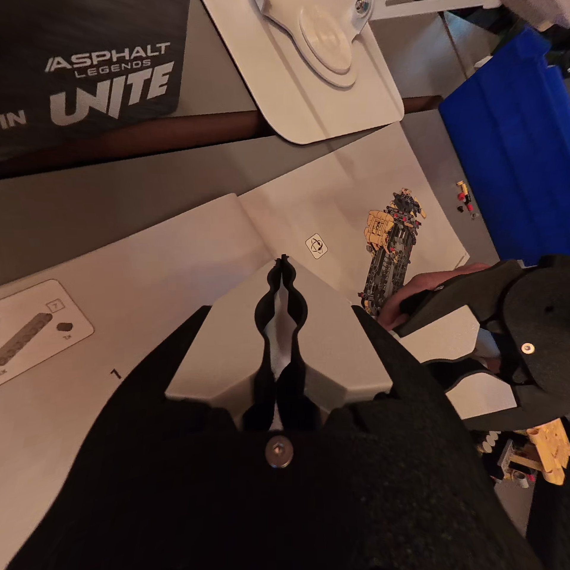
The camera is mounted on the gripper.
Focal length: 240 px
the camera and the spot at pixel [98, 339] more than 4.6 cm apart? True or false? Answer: True.
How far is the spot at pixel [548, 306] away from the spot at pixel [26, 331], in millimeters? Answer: 243 mm.
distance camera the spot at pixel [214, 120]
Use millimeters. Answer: 158 mm.
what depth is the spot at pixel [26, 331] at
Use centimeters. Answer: 9.4 cm.
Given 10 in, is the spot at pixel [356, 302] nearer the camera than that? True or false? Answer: True.
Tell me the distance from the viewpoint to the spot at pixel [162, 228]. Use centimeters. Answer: 12.4 cm.
